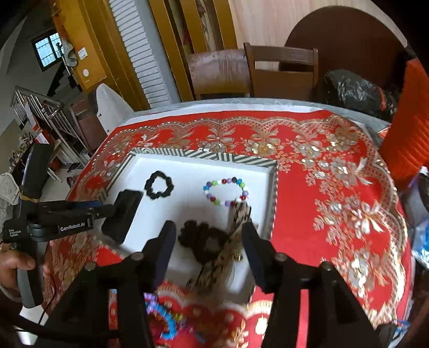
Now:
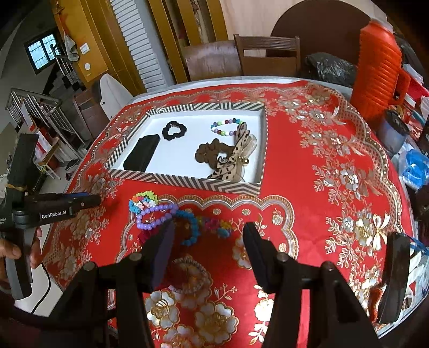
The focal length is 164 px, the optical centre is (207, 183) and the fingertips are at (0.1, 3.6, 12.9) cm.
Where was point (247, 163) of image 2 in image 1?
[239, 261]
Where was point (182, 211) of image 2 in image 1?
[161, 304]
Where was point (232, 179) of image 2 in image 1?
[218, 287]
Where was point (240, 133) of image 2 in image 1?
[237, 218]
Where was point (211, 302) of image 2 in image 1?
out of view
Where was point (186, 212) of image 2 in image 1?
[165, 306]
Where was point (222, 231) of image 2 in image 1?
[200, 336]
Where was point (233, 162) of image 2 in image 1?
[221, 264]
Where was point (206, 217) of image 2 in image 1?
[185, 317]
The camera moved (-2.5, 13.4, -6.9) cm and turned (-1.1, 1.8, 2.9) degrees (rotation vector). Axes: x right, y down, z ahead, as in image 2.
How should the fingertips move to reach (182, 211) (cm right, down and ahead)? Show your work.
In image 1: (161, 304)
Lens distortion: too large to triangulate
Estimated depth ≈ 24.4 cm
Right of the camera = (x - centre x) * depth / focal length = (182 - 207) * 24.4 / 164 = -3.7 cm
Down from the camera = (y - centre y) * depth / focal length = (211 - 183) * 24.4 / 164 = 4.2 cm
Offset = (right, down, depth) - fingertips = (-3.7, 4.2, 24.4) - (0.1, 3.6, 12.9) = (-3.8, 0.6, 11.5) cm
Between the fingers? no
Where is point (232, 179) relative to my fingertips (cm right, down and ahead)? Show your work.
In image 1: (218, 287)
Lens distortion: too large to triangulate
Estimated depth ≈ 24.5 cm
Right of the camera = (x - centre x) * depth / focal length = (232 - 207) * 24.5 / 164 = 3.7 cm
Down from the camera = (y - centre y) * depth / focal length = (179 - 183) * 24.5 / 164 = -0.6 cm
Offset = (right, down, depth) - fingertips = (3.7, -0.6, 24.5) - (0.1, 3.6, 12.9) = (3.6, -4.2, 11.6) cm
Between the fingers? no
